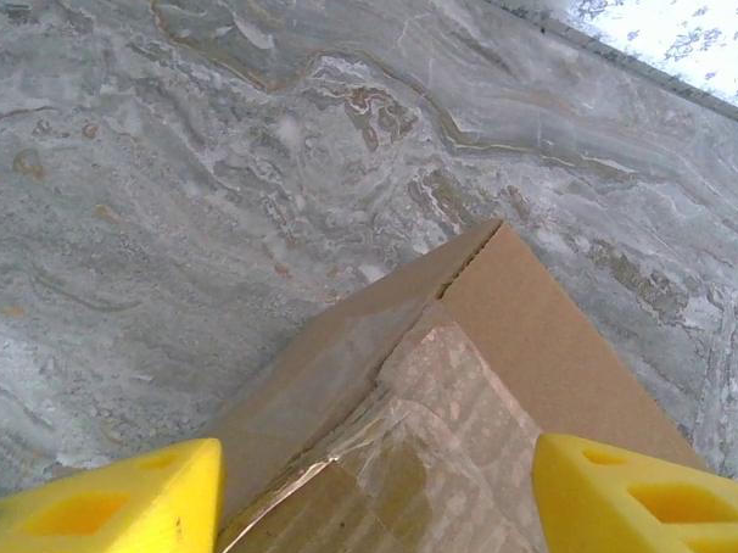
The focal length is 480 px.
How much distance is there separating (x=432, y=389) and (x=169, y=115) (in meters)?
0.238

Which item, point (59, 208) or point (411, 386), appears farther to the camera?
point (59, 208)

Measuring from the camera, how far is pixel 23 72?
9.83 inches

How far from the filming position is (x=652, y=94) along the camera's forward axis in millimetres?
477

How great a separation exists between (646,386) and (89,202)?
0.412m

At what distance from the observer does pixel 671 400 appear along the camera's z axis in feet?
1.275

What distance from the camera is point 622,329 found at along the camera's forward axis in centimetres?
38.4

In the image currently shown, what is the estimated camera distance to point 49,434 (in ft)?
0.716

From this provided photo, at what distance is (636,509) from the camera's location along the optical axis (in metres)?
0.061

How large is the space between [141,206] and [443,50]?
257mm

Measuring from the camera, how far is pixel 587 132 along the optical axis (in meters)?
0.423

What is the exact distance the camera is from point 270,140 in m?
0.298

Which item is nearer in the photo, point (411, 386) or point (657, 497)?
point (657, 497)

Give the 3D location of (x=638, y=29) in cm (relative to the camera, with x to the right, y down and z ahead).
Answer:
(25.7, -23.5, 45.3)

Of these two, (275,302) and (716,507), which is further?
(275,302)

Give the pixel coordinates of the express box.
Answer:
(462, 392)

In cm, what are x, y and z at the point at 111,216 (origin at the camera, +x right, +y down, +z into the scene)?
(-13.6, -3.2, 25.1)

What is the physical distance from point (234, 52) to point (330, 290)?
162mm
